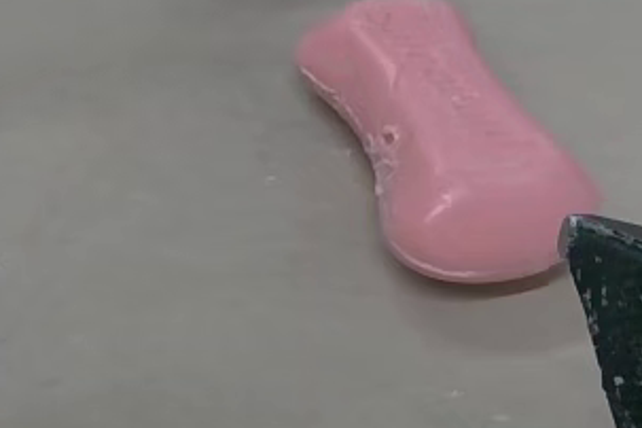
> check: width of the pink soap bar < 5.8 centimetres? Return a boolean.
true
